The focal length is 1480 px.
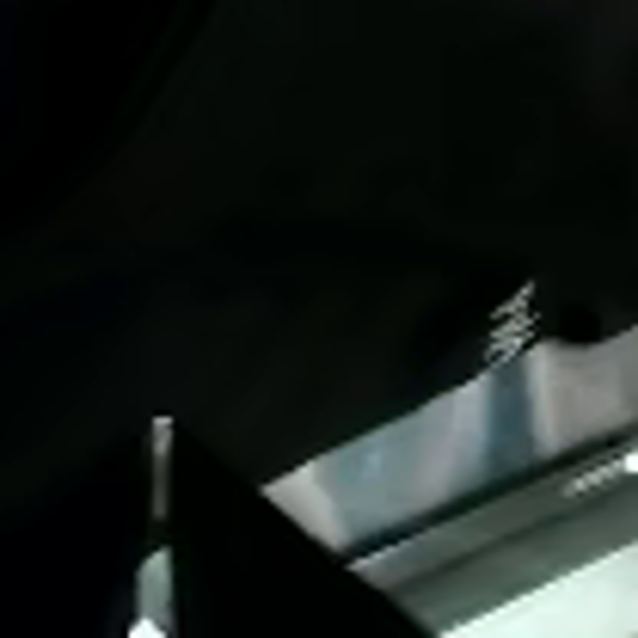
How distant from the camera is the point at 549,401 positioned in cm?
44.7

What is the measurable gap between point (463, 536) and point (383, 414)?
2.69 inches

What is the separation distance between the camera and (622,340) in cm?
45.6

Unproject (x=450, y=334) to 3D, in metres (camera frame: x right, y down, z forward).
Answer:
(0.034, 0.004, 0.397)

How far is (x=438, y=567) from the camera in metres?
0.44

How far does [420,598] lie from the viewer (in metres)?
0.44

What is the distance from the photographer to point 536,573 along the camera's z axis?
46.1 cm

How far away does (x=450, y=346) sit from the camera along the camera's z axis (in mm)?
399

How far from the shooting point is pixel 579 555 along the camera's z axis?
1.544 feet

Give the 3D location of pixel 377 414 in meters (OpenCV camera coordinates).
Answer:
(0.015, 0.025, 0.395)

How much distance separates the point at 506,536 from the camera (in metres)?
0.46

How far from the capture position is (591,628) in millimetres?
479

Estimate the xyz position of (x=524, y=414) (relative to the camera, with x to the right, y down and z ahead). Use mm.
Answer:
(60, 28, 443)
